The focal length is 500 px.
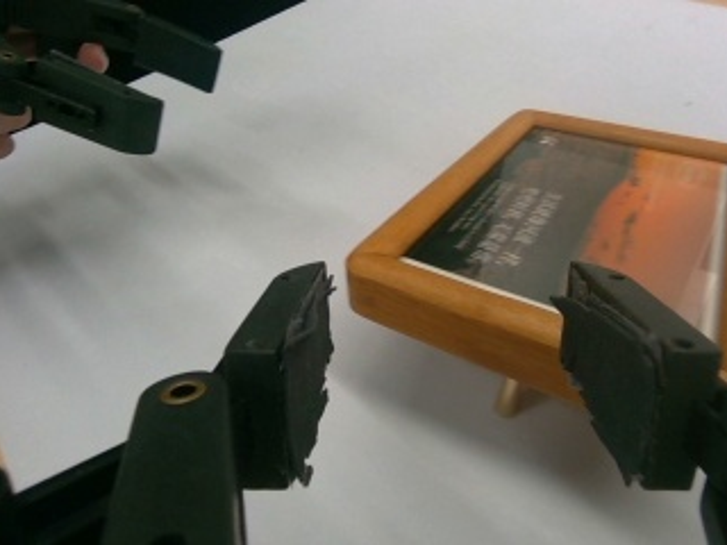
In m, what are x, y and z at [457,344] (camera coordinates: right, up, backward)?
(0.028, -0.021, -0.144)

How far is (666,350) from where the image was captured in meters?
0.07

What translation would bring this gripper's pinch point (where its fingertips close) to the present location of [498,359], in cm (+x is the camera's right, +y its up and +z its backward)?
(2.0, -1.9, -2.7)

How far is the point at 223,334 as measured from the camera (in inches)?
8.95

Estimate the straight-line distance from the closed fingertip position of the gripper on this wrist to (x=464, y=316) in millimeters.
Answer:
29

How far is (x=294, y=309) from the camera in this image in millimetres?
83

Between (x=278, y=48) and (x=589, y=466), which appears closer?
(x=589, y=466)

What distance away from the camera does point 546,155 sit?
222mm

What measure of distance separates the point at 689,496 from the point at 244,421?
15.1cm

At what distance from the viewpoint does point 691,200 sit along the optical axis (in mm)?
186

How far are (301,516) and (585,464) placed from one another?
0.10 meters

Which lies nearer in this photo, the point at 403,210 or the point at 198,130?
the point at 403,210

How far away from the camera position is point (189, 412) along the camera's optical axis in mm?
65

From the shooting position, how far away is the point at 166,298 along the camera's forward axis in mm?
247

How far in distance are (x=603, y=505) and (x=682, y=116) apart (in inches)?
8.88

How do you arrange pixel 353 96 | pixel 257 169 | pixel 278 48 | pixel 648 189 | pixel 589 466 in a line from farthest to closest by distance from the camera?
pixel 278 48 > pixel 353 96 > pixel 257 169 > pixel 648 189 > pixel 589 466

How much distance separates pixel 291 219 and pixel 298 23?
0.787 ft

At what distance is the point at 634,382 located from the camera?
7.3 centimetres

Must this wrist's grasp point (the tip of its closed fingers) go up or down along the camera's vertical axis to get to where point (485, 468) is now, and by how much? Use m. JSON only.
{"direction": "down", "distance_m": 0.062}

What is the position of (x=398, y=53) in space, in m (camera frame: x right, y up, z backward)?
(0.027, 0.163, -0.365)

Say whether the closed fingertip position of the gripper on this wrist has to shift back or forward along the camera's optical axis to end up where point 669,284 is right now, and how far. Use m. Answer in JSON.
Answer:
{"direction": "forward", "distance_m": 0.035}

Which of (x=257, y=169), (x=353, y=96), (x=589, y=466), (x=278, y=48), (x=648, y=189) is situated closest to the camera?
(x=589, y=466)

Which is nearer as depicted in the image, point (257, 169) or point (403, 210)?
point (403, 210)

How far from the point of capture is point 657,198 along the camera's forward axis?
188 millimetres

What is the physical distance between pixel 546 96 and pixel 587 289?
0.821 feet

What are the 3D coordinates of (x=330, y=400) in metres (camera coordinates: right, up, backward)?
(-0.013, -0.051, -0.196)

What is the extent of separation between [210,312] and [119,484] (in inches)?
7.40
